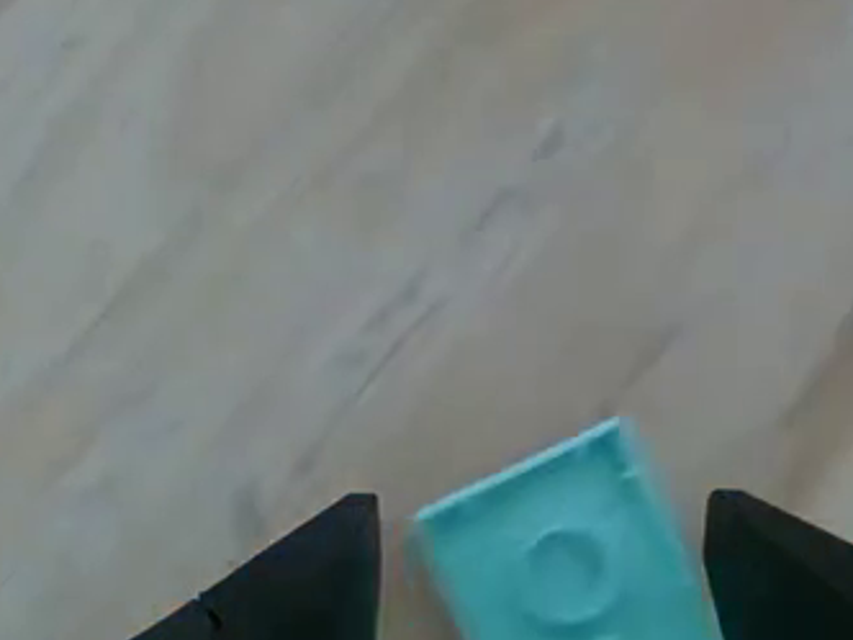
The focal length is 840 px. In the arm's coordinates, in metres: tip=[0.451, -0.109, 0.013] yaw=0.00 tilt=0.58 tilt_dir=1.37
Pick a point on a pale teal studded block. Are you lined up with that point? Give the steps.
Pale teal studded block: at (566, 574)
Where the gripper would land: (525, 520)
Gap right in the image ≈ 0.006 m
Gap up in the image ≈ -0.007 m
Image right, in the arm's axes = (cos(yaw), sin(yaw)) = (cos(0.00), sin(0.00)) = (1.000, 0.000)
Image up, in the arm's axes = (-sin(yaw), cos(yaw)) = (0.000, 1.000)
Move = gap right * image right + gap up * image up = 0.006 * (1.000, 0.000) + (-0.007) * (0.000, 1.000) = (0.006, -0.007) m
Goal = tip + move = (0.451, -0.109) + (0.006, -0.007) = (0.457, -0.116) m
Length of the move = sqrt(0.006^2 + (-0.007)^2) = 0.009 m
Lined up (within 0.02 m)? 0.009 < 0.02, so yes
